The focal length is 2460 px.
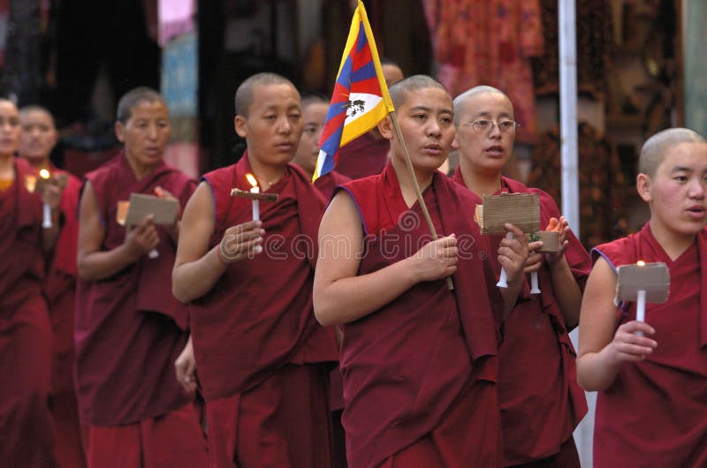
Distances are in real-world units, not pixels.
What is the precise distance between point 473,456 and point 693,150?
4.02ft

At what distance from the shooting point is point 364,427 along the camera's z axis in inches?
315

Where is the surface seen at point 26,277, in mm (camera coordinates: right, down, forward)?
(-1880, 252, 14143)

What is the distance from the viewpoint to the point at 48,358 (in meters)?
14.2

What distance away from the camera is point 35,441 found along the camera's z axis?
45.6 ft

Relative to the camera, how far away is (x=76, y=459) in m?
15.1

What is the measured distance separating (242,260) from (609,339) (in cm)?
246

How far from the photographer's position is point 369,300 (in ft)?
25.7

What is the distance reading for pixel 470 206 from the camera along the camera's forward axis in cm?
851

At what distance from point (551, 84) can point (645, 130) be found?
2.25 ft

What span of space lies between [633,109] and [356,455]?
5.26 meters

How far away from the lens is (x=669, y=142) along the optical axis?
811 cm

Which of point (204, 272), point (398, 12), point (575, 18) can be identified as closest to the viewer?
point (204, 272)

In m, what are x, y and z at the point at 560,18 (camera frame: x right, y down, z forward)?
(1.04, -1.08, 12.29)

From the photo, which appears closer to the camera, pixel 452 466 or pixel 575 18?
pixel 452 466

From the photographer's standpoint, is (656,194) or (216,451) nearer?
(656,194)

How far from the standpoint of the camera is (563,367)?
30.4 ft

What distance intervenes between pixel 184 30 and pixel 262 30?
1201 mm

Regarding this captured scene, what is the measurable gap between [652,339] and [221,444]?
276cm

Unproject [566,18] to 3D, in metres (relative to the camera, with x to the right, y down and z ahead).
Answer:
(1.05, -1.06, 12.15)

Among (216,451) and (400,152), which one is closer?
(400,152)

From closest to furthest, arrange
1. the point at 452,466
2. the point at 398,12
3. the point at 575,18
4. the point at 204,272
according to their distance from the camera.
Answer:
the point at 452,466 < the point at 204,272 < the point at 575,18 < the point at 398,12

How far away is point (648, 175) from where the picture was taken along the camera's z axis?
27.0 feet
